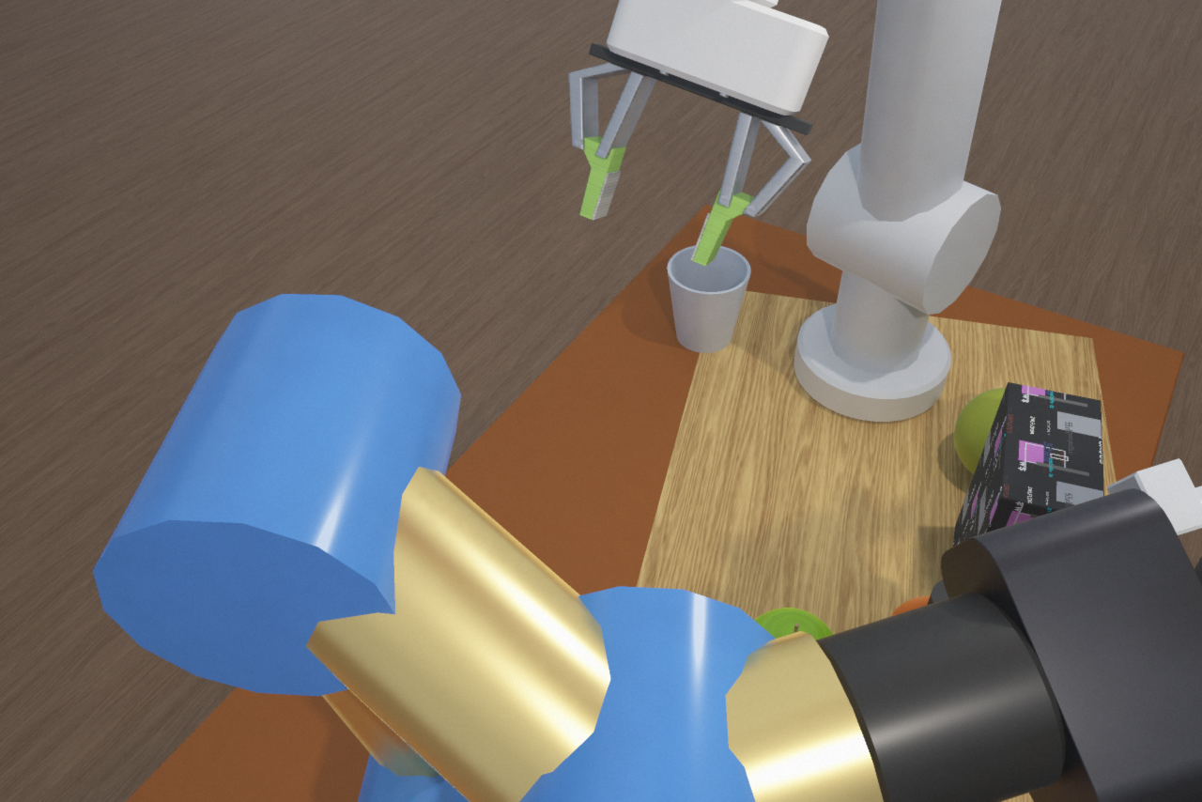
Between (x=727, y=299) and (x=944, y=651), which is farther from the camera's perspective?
(x=727, y=299)

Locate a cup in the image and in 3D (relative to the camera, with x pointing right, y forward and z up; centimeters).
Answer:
(707, 311), at (9.6, 88.8, 8.1)

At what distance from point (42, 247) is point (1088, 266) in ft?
9.17

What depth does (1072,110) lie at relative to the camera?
315.8cm

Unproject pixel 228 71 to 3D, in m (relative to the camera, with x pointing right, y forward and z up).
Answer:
(-1.303, 3.452, 1.152)

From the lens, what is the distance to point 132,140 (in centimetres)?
311.3

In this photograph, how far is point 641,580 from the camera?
746 millimetres

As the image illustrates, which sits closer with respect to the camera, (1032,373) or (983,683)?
(983,683)

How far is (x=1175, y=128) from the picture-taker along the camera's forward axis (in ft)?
10.06

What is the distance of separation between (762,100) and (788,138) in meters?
0.03

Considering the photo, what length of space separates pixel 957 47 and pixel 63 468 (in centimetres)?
203.9

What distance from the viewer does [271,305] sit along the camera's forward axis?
0.35m

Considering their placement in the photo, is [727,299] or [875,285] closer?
[875,285]

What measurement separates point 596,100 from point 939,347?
46.0 centimetres

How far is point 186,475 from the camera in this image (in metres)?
0.30

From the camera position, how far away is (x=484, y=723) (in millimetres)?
302

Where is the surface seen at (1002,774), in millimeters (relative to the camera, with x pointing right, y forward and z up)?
(125, 307, -116)

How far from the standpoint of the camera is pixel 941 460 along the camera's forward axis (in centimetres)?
82.9
